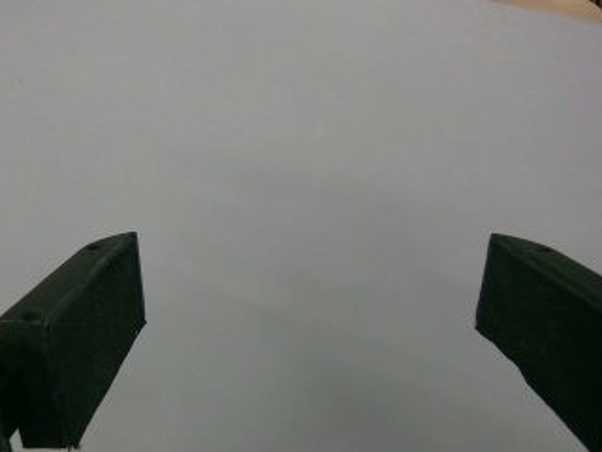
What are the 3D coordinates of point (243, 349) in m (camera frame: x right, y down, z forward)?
(-0.020, 0.043, 0.140)

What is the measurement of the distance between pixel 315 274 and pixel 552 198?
12.2cm

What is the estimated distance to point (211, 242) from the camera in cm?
16.4

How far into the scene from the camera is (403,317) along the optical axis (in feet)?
0.505

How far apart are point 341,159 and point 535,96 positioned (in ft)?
0.434

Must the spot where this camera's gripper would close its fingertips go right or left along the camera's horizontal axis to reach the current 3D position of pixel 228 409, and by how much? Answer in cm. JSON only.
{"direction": "left", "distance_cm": 2.4}

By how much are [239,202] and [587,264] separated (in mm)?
149

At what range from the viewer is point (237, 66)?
0.773 feet

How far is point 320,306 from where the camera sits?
0.153 metres

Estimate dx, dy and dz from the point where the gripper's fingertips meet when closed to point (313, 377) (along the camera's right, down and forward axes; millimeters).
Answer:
(3, 44, 24)

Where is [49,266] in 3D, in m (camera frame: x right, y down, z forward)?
(-0.096, 0.016, 0.150)

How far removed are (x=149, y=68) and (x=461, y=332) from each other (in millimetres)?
208

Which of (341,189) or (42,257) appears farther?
(341,189)

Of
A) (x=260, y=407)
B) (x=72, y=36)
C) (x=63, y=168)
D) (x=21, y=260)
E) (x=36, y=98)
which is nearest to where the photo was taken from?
(x=260, y=407)

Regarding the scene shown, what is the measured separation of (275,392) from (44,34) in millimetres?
251

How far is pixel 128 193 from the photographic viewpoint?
17.4 cm

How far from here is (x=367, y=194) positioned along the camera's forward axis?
0.188 m

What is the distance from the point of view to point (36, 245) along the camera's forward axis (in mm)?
154

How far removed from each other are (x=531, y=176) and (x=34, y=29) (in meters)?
0.296

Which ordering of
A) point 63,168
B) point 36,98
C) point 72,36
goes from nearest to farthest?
point 63,168
point 36,98
point 72,36

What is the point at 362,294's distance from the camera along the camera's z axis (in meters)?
0.158

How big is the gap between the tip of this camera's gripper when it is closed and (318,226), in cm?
6.2

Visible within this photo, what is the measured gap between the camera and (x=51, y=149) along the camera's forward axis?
18.5cm

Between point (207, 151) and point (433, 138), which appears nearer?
point (207, 151)

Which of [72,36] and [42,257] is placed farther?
[72,36]

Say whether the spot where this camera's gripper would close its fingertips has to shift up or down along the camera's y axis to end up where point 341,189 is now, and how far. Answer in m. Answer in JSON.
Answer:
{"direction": "up", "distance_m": 0.023}

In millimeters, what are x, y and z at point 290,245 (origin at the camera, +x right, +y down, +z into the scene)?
(-4, 8, 167)
